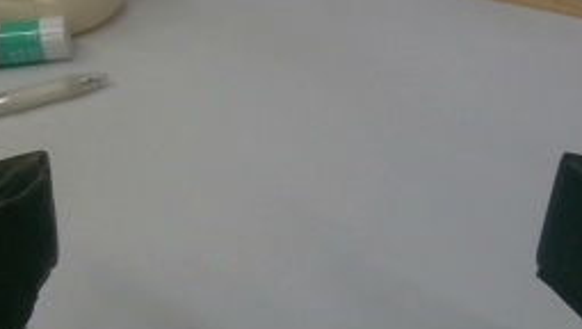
the spot at (316,42) camera distance (centimeters) = 31.8
the spot at (373,172) camera distance (centimeters) = 23.0
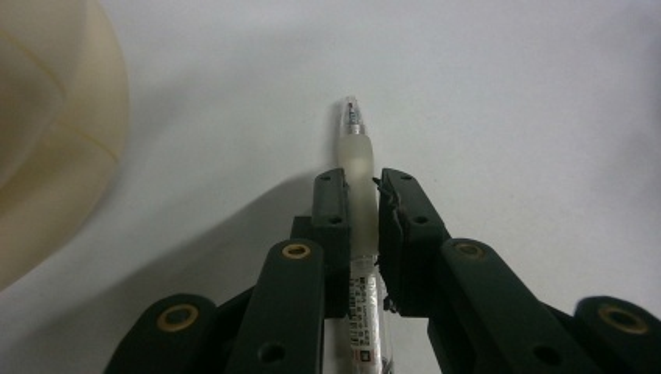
the spot at (334,268) camera distance (centimeters) = 7.4
the spot at (504,226) camera distance (centimeters) = 13.1
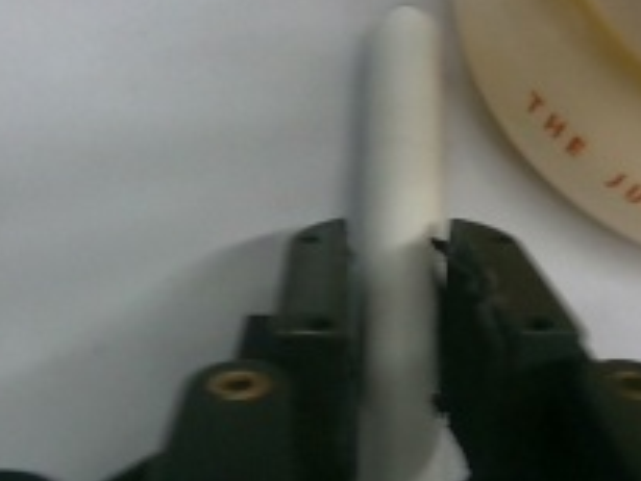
the spot at (417,60) camera distance (centimeters) = 12.2
the spot at (489,416) camera distance (centimeters) = 7.4
